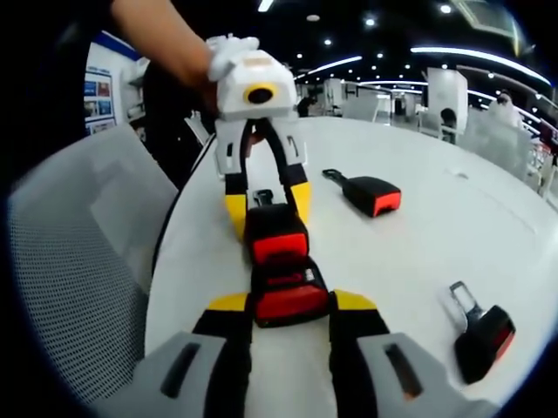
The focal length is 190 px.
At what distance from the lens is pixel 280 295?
10.1 centimetres

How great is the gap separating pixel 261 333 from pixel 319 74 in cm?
687.5

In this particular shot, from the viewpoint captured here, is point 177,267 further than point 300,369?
Yes

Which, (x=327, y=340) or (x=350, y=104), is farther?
(x=350, y=104)

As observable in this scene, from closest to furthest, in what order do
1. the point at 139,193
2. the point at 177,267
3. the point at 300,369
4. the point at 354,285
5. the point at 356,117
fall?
the point at 300,369 → the point at 354,285 → the point at 177,267 → the point at 139,193 → the point at 356,117

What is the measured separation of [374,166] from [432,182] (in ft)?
0.422

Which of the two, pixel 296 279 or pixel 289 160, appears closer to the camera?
pixel 296 279

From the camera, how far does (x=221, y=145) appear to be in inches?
6.76

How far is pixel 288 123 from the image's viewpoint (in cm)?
18.0

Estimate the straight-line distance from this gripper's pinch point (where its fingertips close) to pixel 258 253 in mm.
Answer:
41

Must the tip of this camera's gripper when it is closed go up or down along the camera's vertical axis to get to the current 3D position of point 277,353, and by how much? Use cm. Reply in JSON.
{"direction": "down", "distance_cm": 2.6}

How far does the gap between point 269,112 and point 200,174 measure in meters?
0.315

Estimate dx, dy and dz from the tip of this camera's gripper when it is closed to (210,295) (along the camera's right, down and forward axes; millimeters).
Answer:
(-66, 7, 6)

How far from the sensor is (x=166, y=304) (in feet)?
0.396

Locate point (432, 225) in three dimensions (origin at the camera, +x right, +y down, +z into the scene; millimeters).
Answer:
(177, 15, 169)

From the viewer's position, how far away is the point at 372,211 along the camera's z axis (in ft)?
0.613

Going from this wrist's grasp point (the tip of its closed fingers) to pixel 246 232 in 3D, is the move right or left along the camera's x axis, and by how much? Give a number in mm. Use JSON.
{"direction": "left", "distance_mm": 40}

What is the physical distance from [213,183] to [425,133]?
324.1 cm

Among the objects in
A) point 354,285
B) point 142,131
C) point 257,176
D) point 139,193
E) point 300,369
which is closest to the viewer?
point 300,369

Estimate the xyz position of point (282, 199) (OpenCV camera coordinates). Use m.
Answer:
(-0.006, -0.018, 0.254)

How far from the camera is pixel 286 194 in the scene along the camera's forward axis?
19.4 centimetres

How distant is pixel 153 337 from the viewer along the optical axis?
0.091 metres

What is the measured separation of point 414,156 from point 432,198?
270 mm

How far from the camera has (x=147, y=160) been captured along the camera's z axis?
10.77 inches

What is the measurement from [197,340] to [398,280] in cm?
14.4

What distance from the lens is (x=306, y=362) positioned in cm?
8.2

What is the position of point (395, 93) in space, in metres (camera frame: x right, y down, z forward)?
(3.605, -3.935, 4.282)
